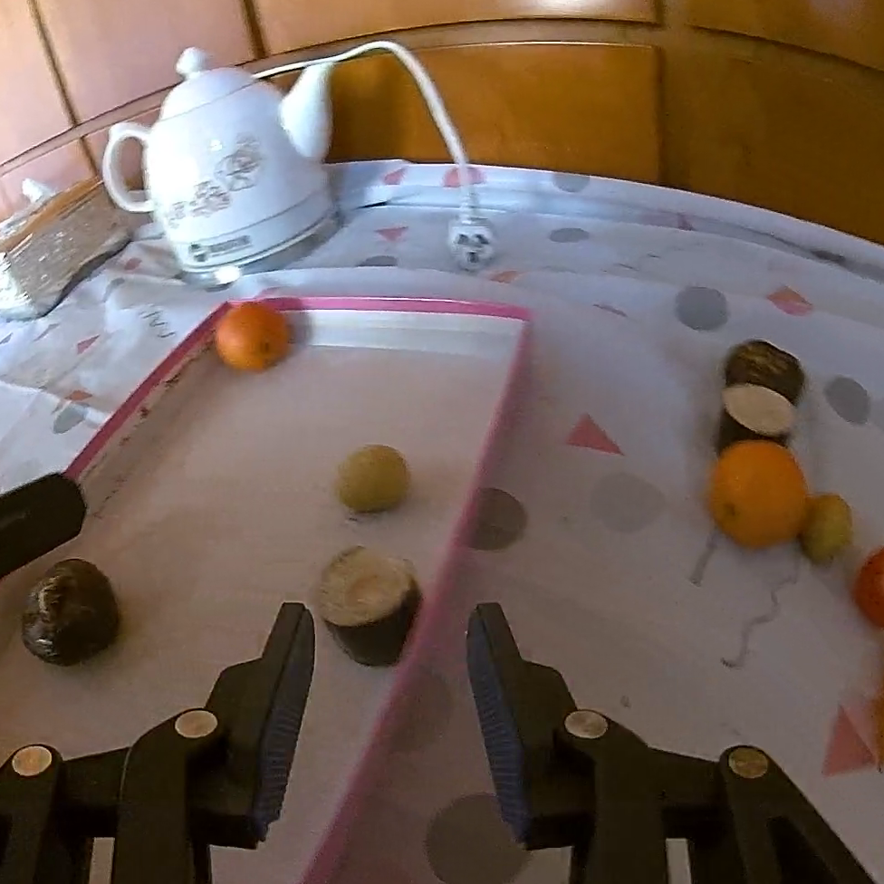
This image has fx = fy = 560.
If I stand where the camera is, which way do I move my hand to go from the white kettle to the small yellow fruit at [373, 480], left or right?
A. right
B. left
=> A.
If a robot told to pick up whichever of the white kettle or the small yellow fruit at [373, 480] is on the right grabbed the wrong one, which did it grab?
A. the small yellow fruit
B. the white kettle
=> B.
Sorting objects by depth in ascending order, with depth measured from the camera, which comes first, the white kettle or the small yellow fruit at [373, 480]?
A. the small yellow fruit
B. the white kettle
=> A.
If this picture were rotated 90 degrees clockwise, which of the small yellow fruit at [373, 480] or the white kettle would be further left?
A. the small yellow fruit
B. the white kettle
=> A.
Turn the image upside down: which of the white kettle or the small yellow fruit at [373, 480] would now appear higher?
A. the small yellow fruit
B. the white kettle
=> A.
Moving straight at a fixed speed, which of the white kettle or the small yellow fruit at [373, 480] would take the camera fewer seconds to touch?
A. the white kettle
B. the small yellow fruit
=> B.
